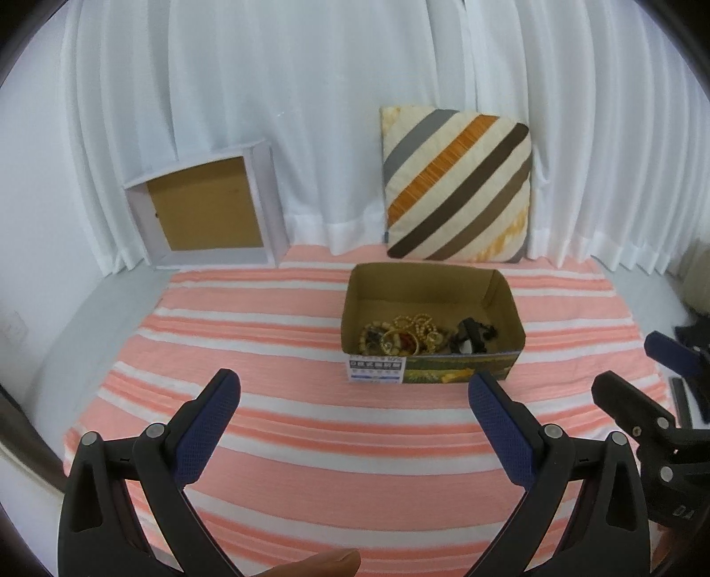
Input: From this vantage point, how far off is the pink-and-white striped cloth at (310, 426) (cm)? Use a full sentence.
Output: The depth of the pink-and-white striped cloth at (310, 426) is 36.9 centimetres.
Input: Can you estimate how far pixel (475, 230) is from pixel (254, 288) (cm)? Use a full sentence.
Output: The vector from pixel (254, 288) to pixel (475, 230) has a length of 55.0 centimetres.
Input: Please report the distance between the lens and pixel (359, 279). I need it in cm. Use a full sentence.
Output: The distance from the camera to pixel (359, 279) comes out to 52.7 centimetres.
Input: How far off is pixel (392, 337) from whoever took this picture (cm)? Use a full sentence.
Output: Measured from the camera, pixel (392, 337) is 47.7 centimetres away.
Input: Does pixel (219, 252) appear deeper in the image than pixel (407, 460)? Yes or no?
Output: Yes.
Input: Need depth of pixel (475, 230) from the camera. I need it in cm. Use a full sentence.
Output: By my estimate, pixel (475, 230) is 60.0 centimetres from the camera.
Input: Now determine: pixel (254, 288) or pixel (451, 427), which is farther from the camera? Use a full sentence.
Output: Between pixel (254, 288) and pixel (451, 427), the one lying at greater depth is pixel (254, 288).
